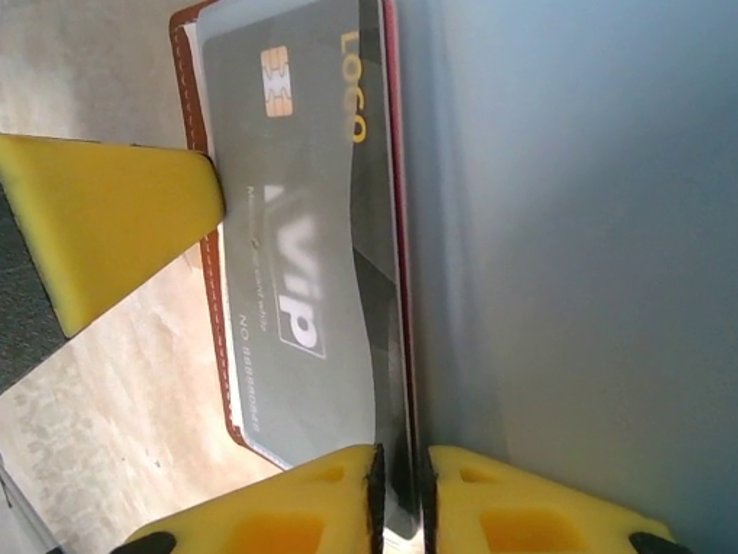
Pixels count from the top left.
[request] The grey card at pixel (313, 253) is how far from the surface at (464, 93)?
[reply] 4.1 centimeters.
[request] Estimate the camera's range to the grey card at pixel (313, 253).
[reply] 10.4 centimeters.
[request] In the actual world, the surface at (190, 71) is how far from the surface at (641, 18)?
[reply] 9.7 centimeters.
